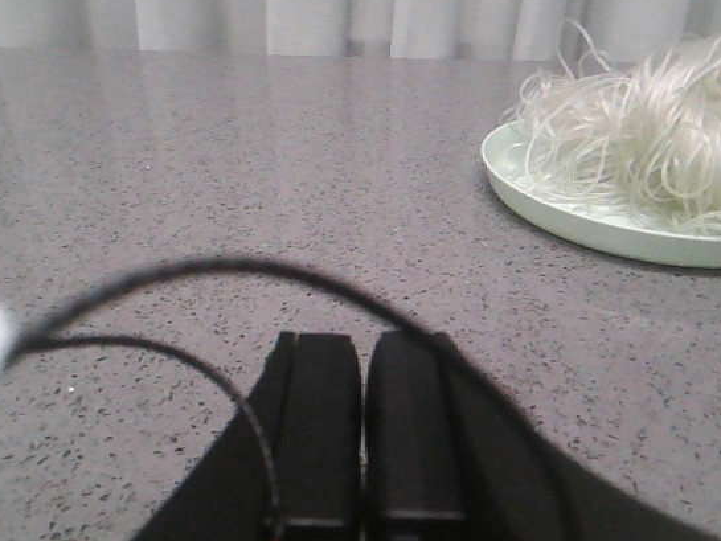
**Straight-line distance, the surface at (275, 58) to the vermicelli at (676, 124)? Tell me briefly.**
Roughly 46.3 centimeters in a straight line.

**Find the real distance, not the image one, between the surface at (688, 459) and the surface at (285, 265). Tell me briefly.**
It's about 16.3 centimeters.

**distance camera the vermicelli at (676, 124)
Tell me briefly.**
31.4 centimeters, roughly.

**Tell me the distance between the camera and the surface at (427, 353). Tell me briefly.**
The surface at (427, 353) sits about 10.9 centimeters away.

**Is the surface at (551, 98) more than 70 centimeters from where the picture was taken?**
no

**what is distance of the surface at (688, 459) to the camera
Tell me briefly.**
I'd say 20.3 centimeters.

